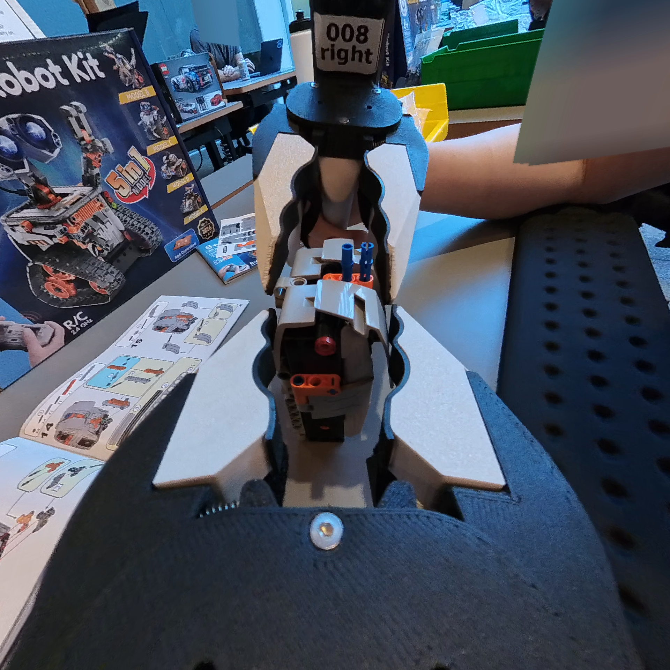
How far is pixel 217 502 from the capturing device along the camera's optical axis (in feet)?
0.21

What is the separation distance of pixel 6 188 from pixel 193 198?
0.612 feet

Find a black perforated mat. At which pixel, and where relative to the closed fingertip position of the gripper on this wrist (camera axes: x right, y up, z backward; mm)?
[587,344], offset (171, -21, -37)

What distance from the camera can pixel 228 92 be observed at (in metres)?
1.97

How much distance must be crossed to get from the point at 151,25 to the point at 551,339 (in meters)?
5.50

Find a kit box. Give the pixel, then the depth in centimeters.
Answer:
(72, 181), 27.8 centimeters

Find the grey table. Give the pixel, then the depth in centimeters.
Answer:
[453,290], 27.9 centimeters

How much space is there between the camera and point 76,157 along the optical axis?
27.6 cm

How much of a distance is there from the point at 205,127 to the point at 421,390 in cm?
236.8

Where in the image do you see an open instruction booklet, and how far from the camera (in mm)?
[127,370], 262 mm

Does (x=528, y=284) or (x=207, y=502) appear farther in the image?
(x=528, y=284)

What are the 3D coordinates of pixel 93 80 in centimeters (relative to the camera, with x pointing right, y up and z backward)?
(-23.4, 24.7, -27.2)

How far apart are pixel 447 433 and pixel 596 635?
37 mm

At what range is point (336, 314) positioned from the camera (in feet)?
0.35

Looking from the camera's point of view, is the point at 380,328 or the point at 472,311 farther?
the point at 472,311

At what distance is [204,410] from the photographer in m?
0.08

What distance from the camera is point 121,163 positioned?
12.17 inches

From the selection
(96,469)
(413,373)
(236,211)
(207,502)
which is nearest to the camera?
(207,502)

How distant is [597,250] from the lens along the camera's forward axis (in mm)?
254

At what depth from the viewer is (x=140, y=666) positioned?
0.122 feet

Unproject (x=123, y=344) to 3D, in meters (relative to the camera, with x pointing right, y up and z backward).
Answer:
(-0.221, -0.010, -0.294)
